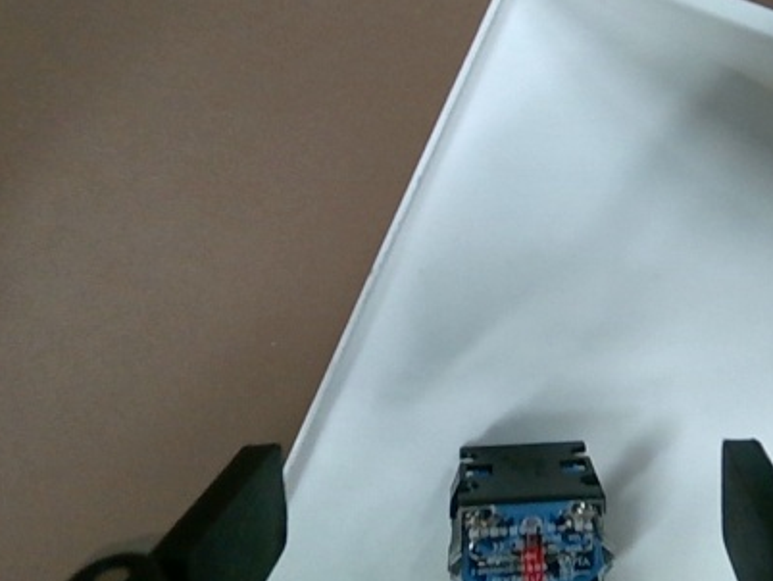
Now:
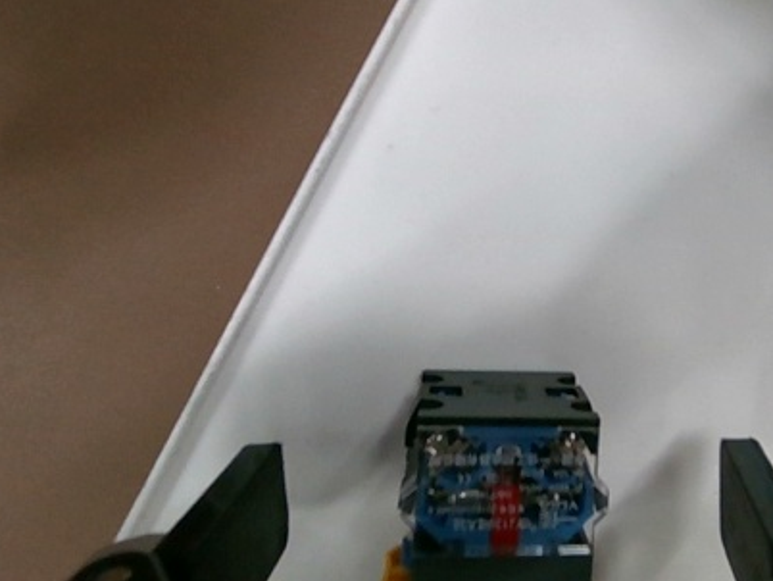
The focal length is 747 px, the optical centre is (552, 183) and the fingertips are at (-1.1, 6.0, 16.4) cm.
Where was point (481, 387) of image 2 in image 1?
[508, 464]
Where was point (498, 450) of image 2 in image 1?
[523, 522]
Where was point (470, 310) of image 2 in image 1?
[495, 397]
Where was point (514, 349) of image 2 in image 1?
[534, 426]
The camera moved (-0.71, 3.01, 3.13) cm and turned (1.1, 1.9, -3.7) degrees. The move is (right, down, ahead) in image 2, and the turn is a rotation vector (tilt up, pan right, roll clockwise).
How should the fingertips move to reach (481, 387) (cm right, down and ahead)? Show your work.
In image 1: (508, 464)
Lens distortion: small
With the camera's turn undone = (508, 464) rotated by (-1.1, -1.9, 3.7) degrees = (464, 477)
Parallax in y = 477 - 387 = 90 px
Pixels from centre = 477 - 183 = 294 px
Depth = (focal length × move down - pixels from centre × move ahead) / parallax = (747 × 3.01 - 294 × 3.13) / 90 = (2248.47 - 920.22) / 90 = 1328.25 / 90 = 14.8 cm
Right of the camera = (x - centre x) × depth / focal length = (481 - 552) × 14.8 / 747 = -1.4 cm
Down from the camera = (y - centre y) × depth / focal length = (387 - 183) × 14.8 / 747 = 4.0 cm
From the fingertips = (right, down, depth) - fingertips = (-1.4, 4.0, 14.8) - (-1.1, 6.0, 16.4) = (-0.3, -2.0, -1.6) cm
Between the fingers? no
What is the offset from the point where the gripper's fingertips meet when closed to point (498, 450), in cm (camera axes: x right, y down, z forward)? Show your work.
In image 1: (523, 522)
Lens distortion: small
With the camera's turn undone = (523, 522) rotated by (-1.1, -1.9, 3.7) degrees = (475, 537)
Parallax in y = 537 - 450 = 87 px
Pixels from centre = 537 - 183 = 354 px
Depth = (focal length × move down - pixels from centre × move ahead) / parallax = (747 × 3.01 - 354 × 3.13) / 87 = (2248.47 - 1108.02) / 87 = 1140.45 / 87 = 13.1 cm
Right of the camera = (x - centre x) × depth / focal length = (498 - 552) × 13.1 / 747 = -0.9 cm
Down from the camera = (y - centre y) × depth / focal length = (450 - 183) × 13.1 / 747 = 4.7 cm
From the fingertips = (right, down, depth) - fingertips = (-0.9, 4.7, 13.1) - (-1.1, 6.0, 16.4) = (0.2, -1.3, -3.3) cm
Between the fingers? maybe
